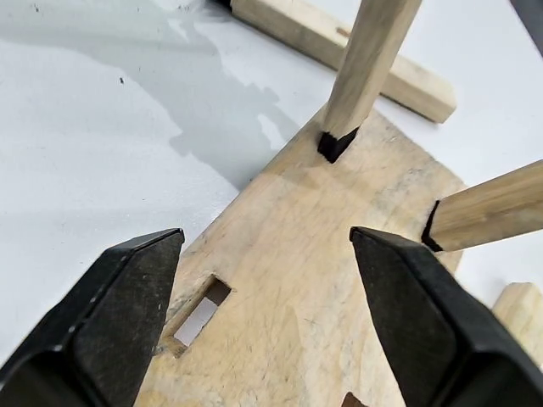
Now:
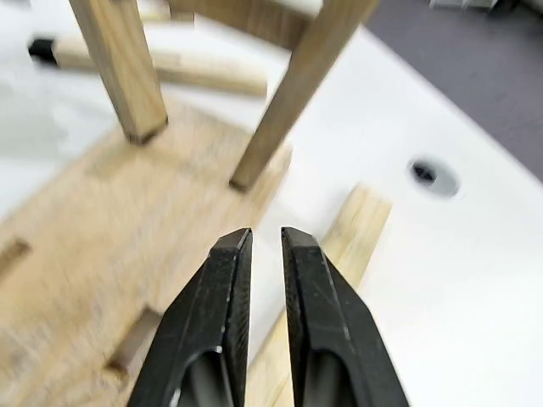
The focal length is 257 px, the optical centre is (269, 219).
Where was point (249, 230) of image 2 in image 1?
moved
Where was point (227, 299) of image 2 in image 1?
on the gripper
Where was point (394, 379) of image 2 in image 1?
on the gripper
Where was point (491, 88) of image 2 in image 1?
out of view
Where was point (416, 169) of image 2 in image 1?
out of view
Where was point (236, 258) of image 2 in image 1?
on the gripper
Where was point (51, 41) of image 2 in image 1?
out of view
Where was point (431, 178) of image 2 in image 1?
out of view
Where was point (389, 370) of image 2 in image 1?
on the gripper
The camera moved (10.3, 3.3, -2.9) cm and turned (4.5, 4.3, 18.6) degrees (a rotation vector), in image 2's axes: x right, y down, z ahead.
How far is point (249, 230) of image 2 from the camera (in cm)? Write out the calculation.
In image 1: it moved, so can't triangulate
Depth by eye ≈ 9.5 cm
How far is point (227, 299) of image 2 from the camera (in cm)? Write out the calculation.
In image 1: it moves with the camera, so can't triangulate
Depth by eye ≈ 6.2 cm
